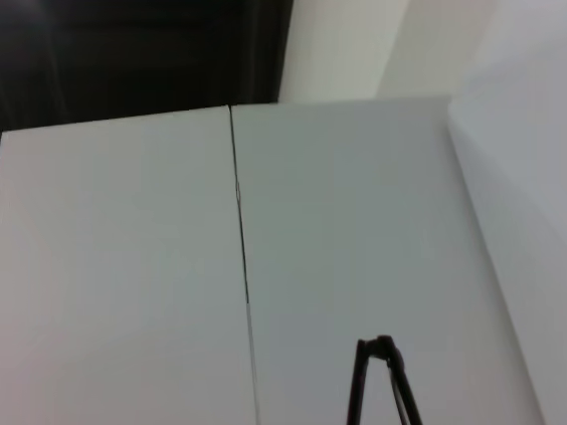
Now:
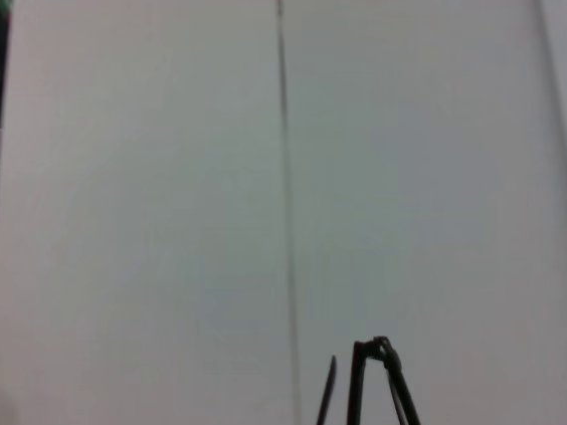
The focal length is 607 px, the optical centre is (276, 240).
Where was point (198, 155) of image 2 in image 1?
[170, 338]
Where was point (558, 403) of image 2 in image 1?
out of view
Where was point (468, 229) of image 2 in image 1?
[431, 402]
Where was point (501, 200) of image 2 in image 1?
[459, 372]
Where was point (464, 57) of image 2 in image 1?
[412, 240]
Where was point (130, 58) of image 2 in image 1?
[107, 250]
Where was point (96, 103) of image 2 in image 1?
[73, 293]
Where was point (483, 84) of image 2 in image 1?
[430, 263]
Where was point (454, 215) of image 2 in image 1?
[417, 388]
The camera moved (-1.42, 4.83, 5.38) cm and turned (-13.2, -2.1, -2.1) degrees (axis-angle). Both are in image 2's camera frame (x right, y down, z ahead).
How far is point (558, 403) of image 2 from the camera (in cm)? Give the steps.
In image 1: out of view, so can't triangulate
Depth by eye ≈ 75.9 cm
